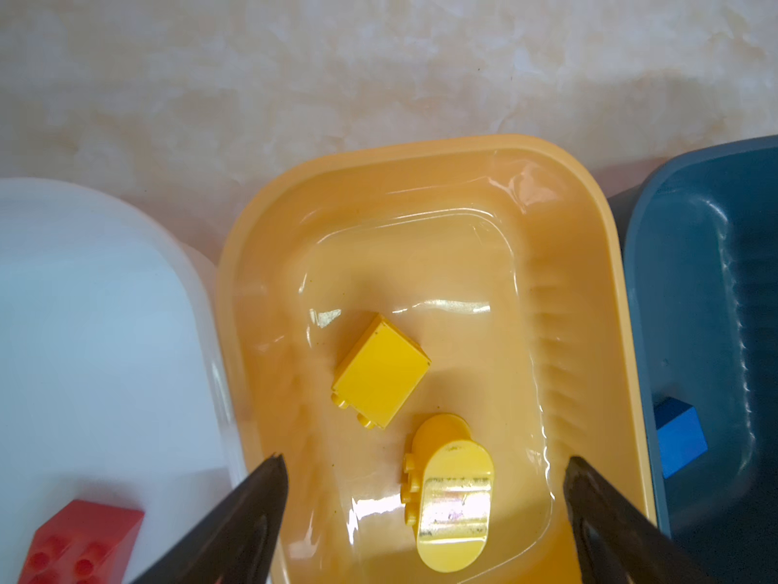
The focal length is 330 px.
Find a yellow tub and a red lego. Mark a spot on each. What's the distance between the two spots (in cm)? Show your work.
Yellow tub: at (455, 236), depth ≈ 19.3 cm
Red lego: at (83, 544), depth ≈ 14.2 cm
Gap in the image plane ≈ 21.3 cm
Depth gap = 19.3 - 14.2 = 5.1 cm
Total distance = √(gap in the image plane² + depth gap²) = √(21.3² + 5.1²) = 21.9 cm
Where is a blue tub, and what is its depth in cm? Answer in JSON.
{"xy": [748, 262], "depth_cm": 23.2}
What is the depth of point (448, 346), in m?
0.195
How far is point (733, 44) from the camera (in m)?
0.242
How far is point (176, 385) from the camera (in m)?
0.164
